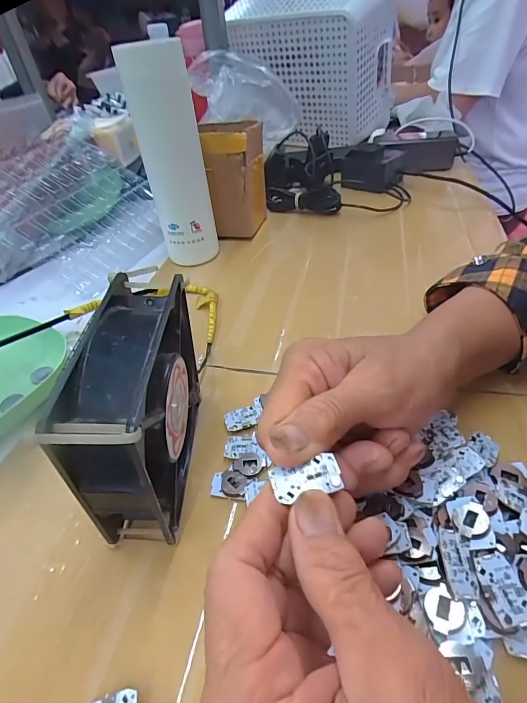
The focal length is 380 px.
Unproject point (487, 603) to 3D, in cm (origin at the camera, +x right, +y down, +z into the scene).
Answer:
(10.7, 12.0, 17.9)

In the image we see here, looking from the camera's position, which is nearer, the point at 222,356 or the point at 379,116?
the point at 222,356

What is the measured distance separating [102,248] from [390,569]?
0.465 metres

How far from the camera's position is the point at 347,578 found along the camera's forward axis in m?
0.119

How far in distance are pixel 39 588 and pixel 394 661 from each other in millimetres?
210

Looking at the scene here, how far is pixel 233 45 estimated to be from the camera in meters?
0.716

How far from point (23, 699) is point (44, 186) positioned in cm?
51.8

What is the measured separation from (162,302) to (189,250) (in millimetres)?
241

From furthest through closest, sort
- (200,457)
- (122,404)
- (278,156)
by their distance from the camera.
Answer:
1. (278,156)
2. (200,457)
3. (122,404)

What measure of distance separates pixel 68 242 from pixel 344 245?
37.7cm

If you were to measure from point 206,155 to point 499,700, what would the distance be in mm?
490

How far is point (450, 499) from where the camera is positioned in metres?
0.216

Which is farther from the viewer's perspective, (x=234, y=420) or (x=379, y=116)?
(x=379, y=116)

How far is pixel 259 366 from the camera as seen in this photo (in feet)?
1.078

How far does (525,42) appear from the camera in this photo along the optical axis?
70.1cm

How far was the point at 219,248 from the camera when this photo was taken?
0.483 metres

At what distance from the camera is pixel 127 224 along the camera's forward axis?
20.35 inches

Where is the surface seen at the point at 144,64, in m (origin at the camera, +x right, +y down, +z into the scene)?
(-0.101, -0.245, 0.321)

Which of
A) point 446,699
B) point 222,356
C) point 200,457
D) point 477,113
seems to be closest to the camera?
point 446,699

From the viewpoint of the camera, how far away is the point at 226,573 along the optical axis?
0.123m

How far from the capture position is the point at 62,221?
471 millimetres

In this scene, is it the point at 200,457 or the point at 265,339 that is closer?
the point at 200,457

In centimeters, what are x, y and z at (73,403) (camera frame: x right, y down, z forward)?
(-8.5, 2.3, 16.8)
